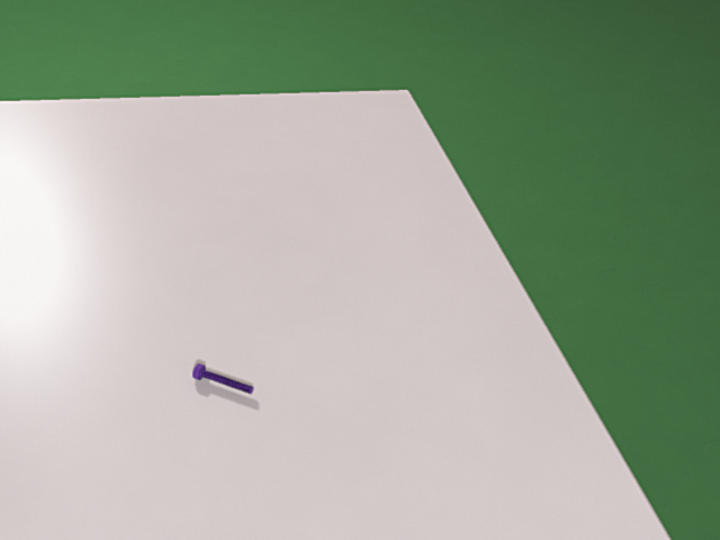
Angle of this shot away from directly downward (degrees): 53
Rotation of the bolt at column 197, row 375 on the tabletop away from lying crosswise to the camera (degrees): 22
